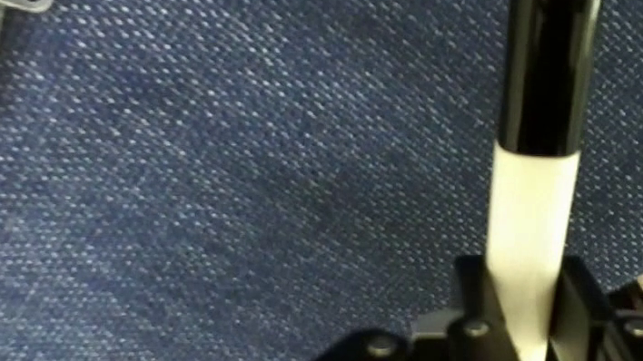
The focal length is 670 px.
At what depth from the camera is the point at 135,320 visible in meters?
0.289

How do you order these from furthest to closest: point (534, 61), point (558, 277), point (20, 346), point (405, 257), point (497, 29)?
point (20, 346) > point (405, 257) > point (497, 29) > point (558, 277) > point (534, 61)

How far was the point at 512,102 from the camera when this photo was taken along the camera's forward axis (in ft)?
0.455

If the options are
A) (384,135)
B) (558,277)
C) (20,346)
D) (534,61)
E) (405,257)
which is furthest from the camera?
(20,346)

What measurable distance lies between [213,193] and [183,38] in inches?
2.31

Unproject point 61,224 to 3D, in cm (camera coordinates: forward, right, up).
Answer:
(26.5, -9.8, -1.7)

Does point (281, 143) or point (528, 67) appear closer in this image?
point (528, 67)

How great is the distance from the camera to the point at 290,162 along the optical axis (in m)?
0.244

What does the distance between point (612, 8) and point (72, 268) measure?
222mm

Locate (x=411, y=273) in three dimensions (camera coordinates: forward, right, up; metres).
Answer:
(0.268, 0.037, -0.038)

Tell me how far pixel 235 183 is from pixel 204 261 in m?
0.040

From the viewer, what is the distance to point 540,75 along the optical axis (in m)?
0.133

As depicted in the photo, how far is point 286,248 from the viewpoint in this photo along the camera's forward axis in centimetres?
26.4

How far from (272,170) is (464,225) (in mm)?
76

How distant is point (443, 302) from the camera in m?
0.275

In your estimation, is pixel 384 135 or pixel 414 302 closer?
pixel 384 135

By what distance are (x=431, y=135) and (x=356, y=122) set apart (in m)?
0.027

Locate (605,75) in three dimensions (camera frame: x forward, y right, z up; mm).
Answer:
(219, 96, 36)

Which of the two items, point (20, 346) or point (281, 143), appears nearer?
point (281, 143)

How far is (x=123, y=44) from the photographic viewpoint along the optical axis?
0.226 meters

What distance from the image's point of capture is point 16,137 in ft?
0.807

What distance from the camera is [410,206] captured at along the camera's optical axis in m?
0.251
